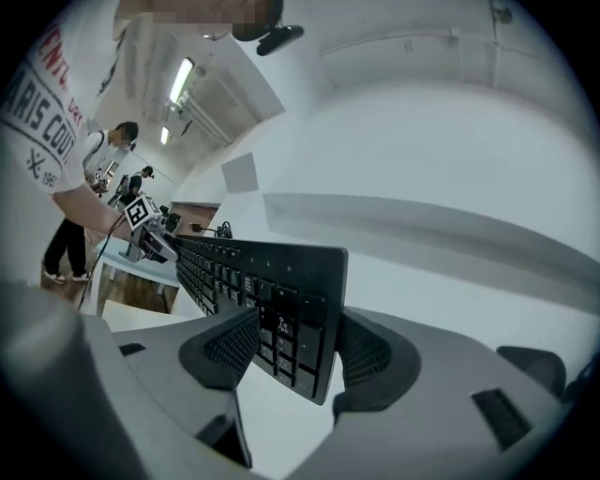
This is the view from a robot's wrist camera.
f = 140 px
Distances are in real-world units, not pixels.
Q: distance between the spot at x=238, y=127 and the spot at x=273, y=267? 131.4 in.
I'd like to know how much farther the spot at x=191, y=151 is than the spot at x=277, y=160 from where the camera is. 103.0 in.
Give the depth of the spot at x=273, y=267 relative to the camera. 3.7 in.
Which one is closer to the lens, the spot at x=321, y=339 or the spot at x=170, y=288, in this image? The spot at x=321, y=339.
